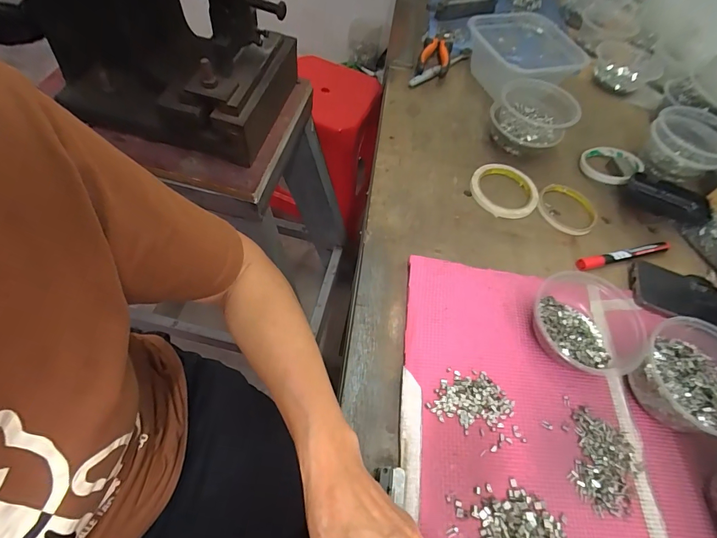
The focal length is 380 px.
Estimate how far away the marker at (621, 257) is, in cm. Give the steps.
Opposite edges: (575, 265), (670, 246)
Actual span across the line of sight ≈ 12.9 cm
Apparent span = sqrt((670 - 575)^2 + (265 - 246)^2) = 97 px
Distance = focal length * actual span / apparent span = 380 * 12.9 / 97 = 50.5 cm
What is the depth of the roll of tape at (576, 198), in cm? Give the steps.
Opposite edges: (538, 194), (596, 223)
Actual span across the line of sight ≈ 9.3 cm
Apparent span = sqrt((596 - 538)^2 + (223 - 194)^2) = 65 px
Distance = focal length * actual span / apparent span = 380 * 9.3 / 65 = 54.4 cm
